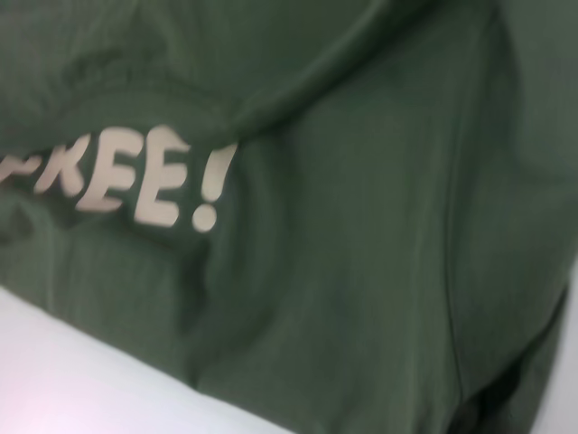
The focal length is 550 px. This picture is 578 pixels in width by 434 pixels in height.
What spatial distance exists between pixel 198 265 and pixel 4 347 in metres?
0.155

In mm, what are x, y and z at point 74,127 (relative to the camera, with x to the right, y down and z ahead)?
(-140, -58, 351)

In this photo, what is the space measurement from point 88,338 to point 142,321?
0.155ft

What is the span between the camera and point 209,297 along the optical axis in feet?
0.893

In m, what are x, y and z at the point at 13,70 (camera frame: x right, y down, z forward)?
(-0.198, -0.104, 0.388)

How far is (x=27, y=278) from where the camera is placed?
1.091 feet

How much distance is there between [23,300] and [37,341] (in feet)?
0.088

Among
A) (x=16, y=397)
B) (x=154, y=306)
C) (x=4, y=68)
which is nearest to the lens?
(x=154, y=306)

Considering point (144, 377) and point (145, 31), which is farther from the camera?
point (145, 31)

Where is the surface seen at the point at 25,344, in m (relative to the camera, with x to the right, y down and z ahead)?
(-0.162, 0.076, 0.332)

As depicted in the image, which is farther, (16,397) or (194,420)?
(16,397)

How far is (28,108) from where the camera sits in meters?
0.375

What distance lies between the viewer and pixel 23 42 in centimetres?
38.8

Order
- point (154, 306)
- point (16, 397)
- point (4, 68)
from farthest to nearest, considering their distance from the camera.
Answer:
1. point (4, 68)
2. point (16, 397)
3. point (154, 306)

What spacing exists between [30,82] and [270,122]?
20.0 cm

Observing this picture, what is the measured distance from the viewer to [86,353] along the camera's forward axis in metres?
0.308

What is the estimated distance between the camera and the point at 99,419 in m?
0.294

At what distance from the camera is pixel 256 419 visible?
251 mm

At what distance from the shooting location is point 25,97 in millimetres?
378

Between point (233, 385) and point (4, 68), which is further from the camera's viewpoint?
point (4, 68)

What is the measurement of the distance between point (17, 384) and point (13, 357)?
0.017 meters

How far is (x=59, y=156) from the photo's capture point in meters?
0.351

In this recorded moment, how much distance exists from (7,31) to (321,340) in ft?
1.078
